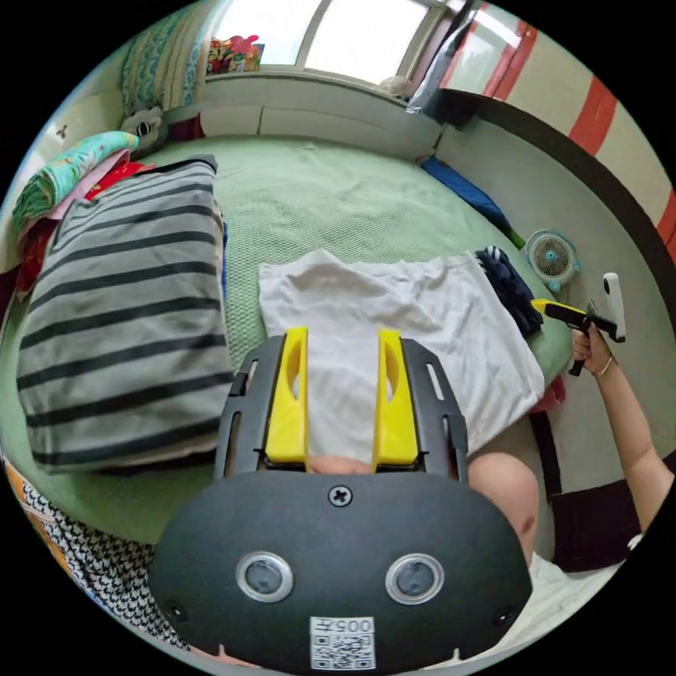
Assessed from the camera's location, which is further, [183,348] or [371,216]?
[371,216]

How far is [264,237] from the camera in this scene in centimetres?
30.5

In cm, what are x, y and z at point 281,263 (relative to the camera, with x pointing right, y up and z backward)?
(-8.6, 11.4, -29.3)

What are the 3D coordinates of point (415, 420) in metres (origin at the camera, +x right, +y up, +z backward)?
(0.030, -0.032, -0.071)

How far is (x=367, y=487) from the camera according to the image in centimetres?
4.7

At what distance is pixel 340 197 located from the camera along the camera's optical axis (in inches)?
17.45

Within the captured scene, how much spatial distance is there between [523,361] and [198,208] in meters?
0.577

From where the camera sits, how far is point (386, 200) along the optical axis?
50.3cm

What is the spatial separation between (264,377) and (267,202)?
42.0 centimetres

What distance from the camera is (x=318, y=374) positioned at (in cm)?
22.9

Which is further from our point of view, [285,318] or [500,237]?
[500,237]

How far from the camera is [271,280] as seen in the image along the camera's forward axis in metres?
0.272

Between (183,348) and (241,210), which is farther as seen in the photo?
(241,210)

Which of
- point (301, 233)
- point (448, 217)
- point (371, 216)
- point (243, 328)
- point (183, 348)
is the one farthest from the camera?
point (448, 217)

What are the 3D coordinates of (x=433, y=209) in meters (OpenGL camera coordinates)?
(0.326, 0.450, -0.584)

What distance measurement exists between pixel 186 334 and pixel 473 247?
2.296ft

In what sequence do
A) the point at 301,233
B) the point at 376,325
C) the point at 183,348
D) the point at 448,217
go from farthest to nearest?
the point at 448,217, the point at 301,233, the point at 376,325, the point at 183,348

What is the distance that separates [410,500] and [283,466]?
0.043 meters

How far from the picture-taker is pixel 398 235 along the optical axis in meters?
0.414

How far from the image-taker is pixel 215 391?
0.468ft

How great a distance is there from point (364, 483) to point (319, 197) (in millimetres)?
528

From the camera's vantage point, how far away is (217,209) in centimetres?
21.3

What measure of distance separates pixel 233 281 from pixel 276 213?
189 millimetres
